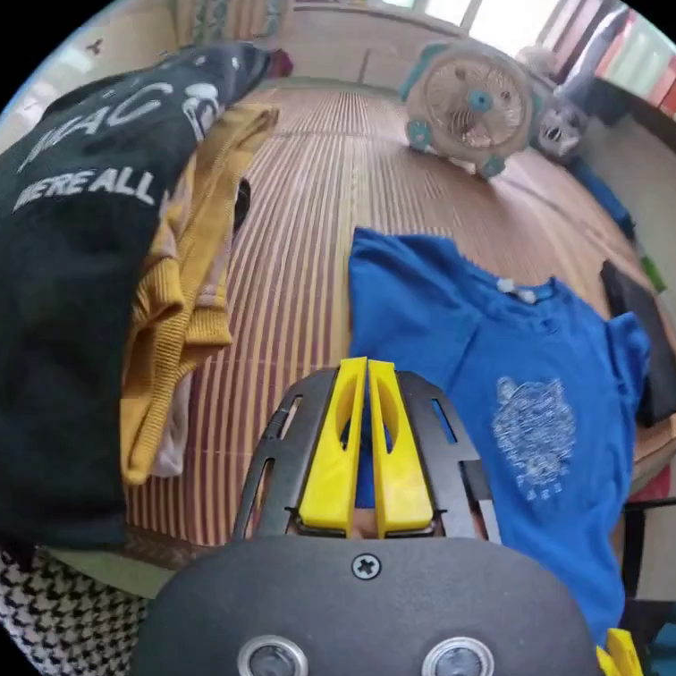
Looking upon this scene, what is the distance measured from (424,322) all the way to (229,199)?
0.21 metres

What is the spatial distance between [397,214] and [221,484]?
380 mm

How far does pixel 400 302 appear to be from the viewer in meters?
0.25

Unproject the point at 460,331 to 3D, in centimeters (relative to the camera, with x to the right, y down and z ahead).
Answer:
(13.4, -1.0, 25.5)

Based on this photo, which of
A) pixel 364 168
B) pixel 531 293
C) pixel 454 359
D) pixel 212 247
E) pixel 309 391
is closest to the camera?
pixel 309 391

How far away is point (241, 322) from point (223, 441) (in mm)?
107

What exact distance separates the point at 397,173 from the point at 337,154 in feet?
0.39

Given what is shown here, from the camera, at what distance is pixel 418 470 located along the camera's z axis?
0.07 meters

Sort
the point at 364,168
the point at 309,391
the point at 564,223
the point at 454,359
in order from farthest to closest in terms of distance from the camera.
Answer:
1. the point at 564,223
2. the point at 364,168
3. the point at 454,359
4. the point at 309,391

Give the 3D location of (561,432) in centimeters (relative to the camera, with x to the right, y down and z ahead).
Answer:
(27.5, 10.8, 21.4)

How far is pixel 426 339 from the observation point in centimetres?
24.4

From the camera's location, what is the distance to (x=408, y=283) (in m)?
0.27

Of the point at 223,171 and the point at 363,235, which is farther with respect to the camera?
the point at 363,235

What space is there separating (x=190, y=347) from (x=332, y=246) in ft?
0.65

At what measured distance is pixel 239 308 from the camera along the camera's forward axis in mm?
238

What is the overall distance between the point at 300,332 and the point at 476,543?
21.1 cm

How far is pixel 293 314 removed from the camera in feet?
0.79

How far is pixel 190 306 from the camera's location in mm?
138

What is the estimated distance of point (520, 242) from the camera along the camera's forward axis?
36.8 cm

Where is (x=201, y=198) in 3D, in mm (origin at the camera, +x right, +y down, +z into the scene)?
(-98, -101, 153)

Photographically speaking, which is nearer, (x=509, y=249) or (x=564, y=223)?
(x=509, y=249)

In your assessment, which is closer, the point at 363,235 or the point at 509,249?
the point at 363,235

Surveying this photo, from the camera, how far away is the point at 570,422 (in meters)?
0.22
